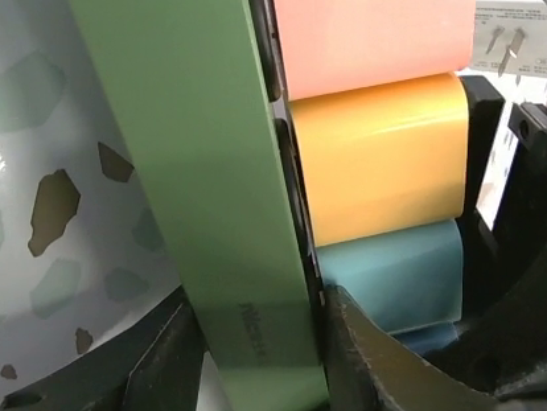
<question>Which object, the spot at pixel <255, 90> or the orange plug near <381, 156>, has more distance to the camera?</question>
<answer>The orange plug near <381, 156> is further.</answer>
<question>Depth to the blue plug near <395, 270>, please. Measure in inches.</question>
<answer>5.7 in, roughly.</answer>
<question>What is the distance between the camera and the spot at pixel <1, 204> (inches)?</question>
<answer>The depth is 4.4 in.</answer>
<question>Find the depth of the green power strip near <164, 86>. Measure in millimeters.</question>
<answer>Approximately 98 mm.</answer>
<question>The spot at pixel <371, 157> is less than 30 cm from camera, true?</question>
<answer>Yep</answer>
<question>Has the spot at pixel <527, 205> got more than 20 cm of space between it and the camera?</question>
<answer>Nope</answer>
